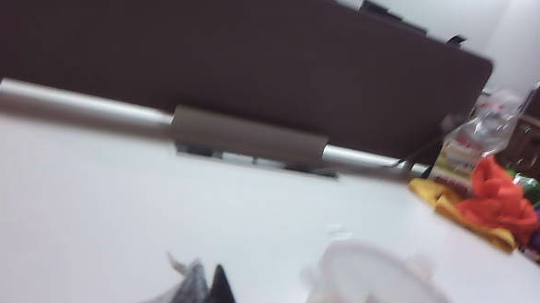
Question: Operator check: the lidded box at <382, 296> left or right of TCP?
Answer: right

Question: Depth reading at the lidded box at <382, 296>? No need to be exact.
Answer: approx. 467 mm

